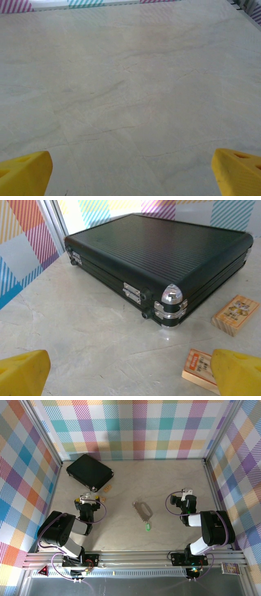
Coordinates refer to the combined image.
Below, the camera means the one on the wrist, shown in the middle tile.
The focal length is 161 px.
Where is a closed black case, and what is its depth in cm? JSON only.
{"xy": [163, 257], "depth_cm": 21.7}
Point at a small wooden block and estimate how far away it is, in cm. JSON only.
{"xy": [197, 365], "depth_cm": 15.3}
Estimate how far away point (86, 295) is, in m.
0.28
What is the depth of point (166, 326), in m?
0.19
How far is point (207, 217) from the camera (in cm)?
39.7
